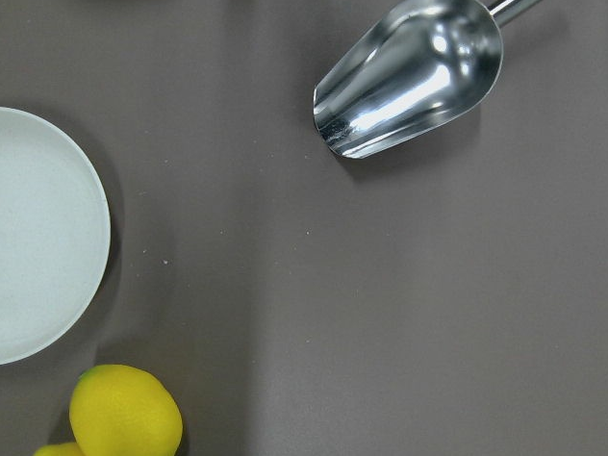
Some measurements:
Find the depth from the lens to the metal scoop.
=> 13.4 in
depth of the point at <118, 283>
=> 14.4 in
